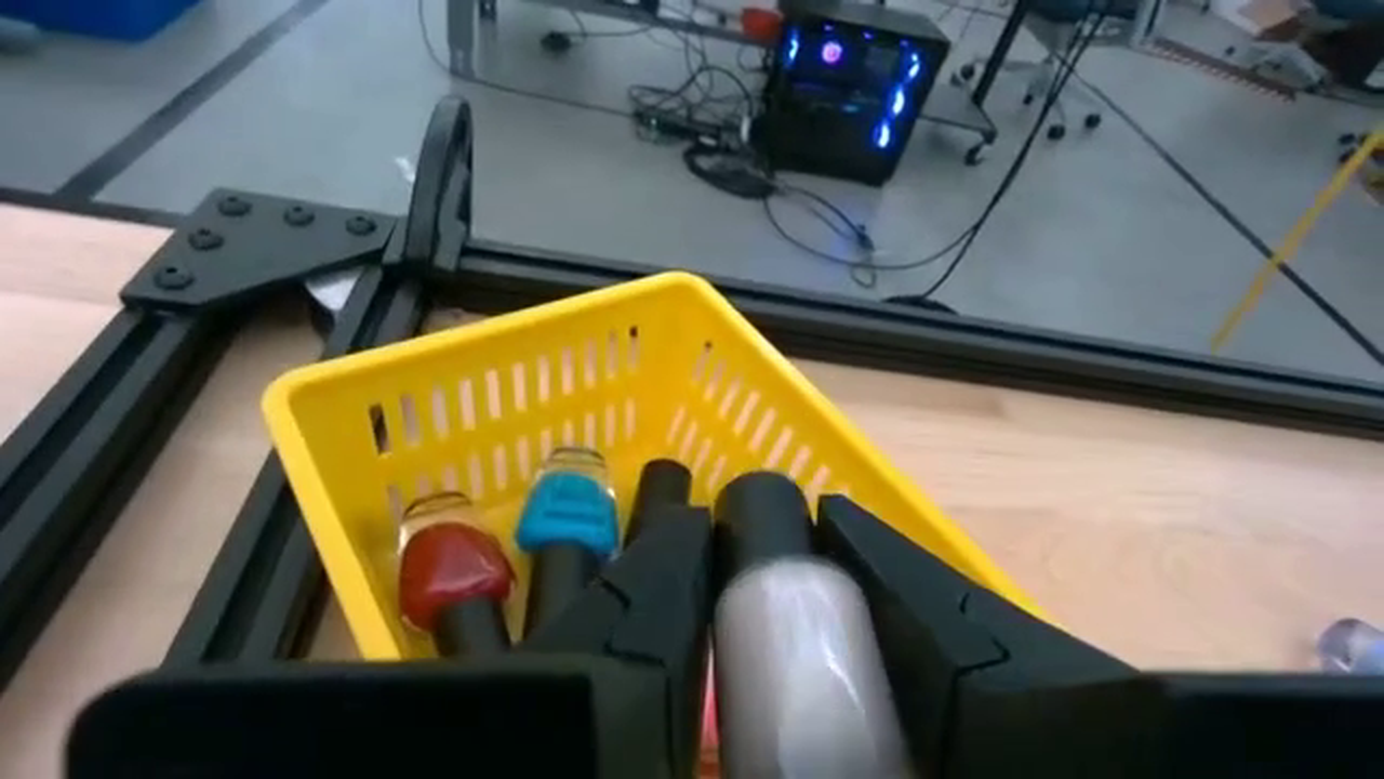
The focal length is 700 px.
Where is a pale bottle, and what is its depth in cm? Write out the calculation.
Pixel: (783, 630)
Edges: (713, 634), (873, 622)
Apparent span = sqrt((873 - 713)^2 + (634 - 622)^2) = 160 px
Real span ≈ 1.7 cm
Depth = focal length * real span / apparent span = 700 * 1.7 / 160 = 7.4 cm
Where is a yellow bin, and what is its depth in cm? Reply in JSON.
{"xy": [487, 377], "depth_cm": 17.5}
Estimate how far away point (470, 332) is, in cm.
16.5
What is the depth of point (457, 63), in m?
2.333
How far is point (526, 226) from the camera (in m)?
1.806
